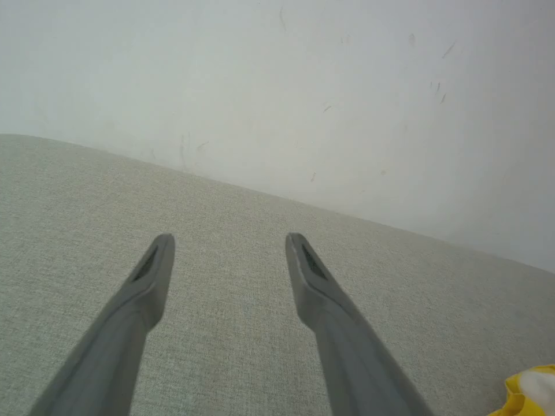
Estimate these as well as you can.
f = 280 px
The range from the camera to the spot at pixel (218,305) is 8.6 in.
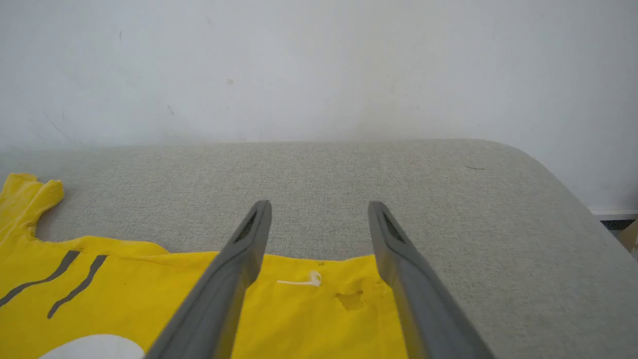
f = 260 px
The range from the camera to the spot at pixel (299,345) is 5.6 in.
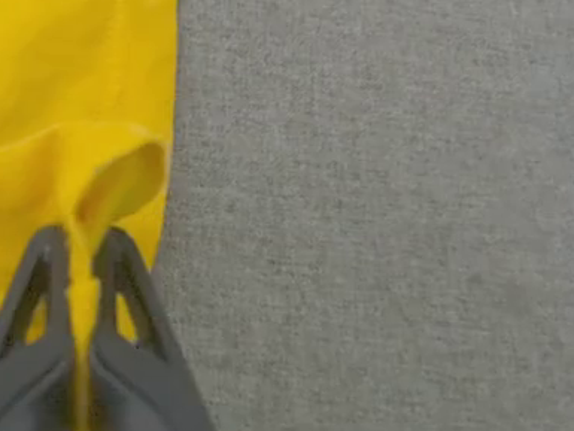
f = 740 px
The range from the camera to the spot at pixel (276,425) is 6.3 in.
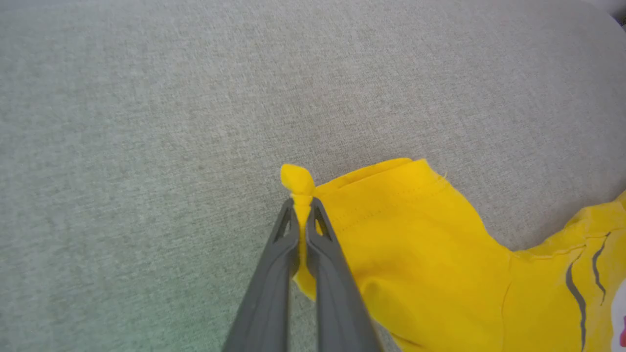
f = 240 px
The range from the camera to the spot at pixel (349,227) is 4.5 in.
